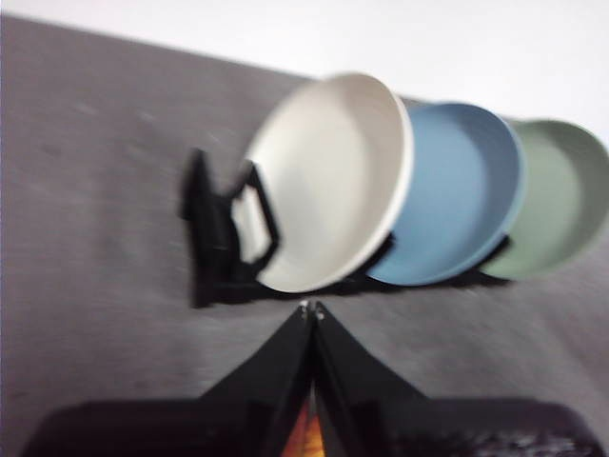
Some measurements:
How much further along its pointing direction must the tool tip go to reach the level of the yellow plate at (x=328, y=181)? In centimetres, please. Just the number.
27.5
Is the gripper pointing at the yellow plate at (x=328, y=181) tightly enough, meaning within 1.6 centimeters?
No.
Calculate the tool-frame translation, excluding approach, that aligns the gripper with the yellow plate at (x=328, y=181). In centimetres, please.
1.6 right / 2.7 down
